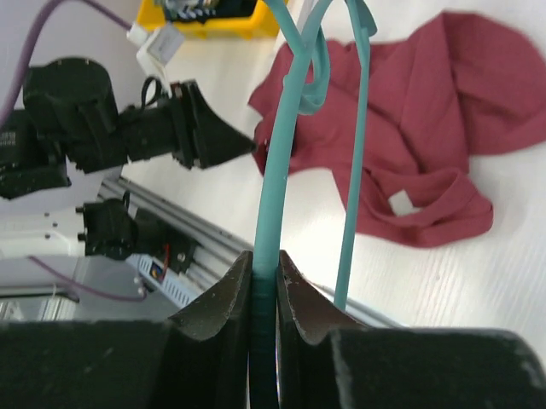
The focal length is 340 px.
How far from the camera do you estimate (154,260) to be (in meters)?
0.64

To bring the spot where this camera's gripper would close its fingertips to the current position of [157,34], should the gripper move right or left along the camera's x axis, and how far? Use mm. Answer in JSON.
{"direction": "left", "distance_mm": 118}

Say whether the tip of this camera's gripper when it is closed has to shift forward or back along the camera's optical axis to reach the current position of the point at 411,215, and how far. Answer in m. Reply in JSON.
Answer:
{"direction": "forward", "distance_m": 0.176}

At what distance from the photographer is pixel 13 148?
31.3 centimetres

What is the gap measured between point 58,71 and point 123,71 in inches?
21.51

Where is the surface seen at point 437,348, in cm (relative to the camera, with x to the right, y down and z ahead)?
(1.6, 1.4, 3.2)

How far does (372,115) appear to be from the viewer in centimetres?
35.9

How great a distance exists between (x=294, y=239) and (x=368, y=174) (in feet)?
0.43

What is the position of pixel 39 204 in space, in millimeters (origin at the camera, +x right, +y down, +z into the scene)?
(-521, -5, 738)

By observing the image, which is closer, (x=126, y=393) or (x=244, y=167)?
(x=126, y=393)

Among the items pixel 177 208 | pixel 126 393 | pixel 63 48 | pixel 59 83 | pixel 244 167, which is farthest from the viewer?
pixel 63 48

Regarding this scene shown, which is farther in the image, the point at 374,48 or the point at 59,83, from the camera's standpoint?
the point at 374,48

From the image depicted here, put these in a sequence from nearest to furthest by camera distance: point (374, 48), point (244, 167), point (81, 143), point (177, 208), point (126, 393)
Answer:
point (126, 393)
point (81, 143)
point (374, 48)
point (244, 167)
point (177, 208)

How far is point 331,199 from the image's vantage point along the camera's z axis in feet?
1.39

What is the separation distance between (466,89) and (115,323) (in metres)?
0.38

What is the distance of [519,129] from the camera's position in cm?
29.4

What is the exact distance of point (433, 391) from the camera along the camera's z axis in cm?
3.0

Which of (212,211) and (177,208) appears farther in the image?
(177,208)

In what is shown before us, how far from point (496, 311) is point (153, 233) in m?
0.51

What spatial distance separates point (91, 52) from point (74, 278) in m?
0.54

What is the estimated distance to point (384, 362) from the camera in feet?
0.10

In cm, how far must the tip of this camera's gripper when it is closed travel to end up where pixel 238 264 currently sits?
3.1

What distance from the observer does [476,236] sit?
0.30 m

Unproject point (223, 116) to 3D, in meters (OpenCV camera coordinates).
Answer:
(-0.086, -0.157, 0.574)

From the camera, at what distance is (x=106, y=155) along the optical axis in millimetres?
347

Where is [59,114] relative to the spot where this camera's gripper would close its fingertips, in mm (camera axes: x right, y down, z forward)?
(-184, -102, 141)

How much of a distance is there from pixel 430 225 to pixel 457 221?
2.6 centimetres
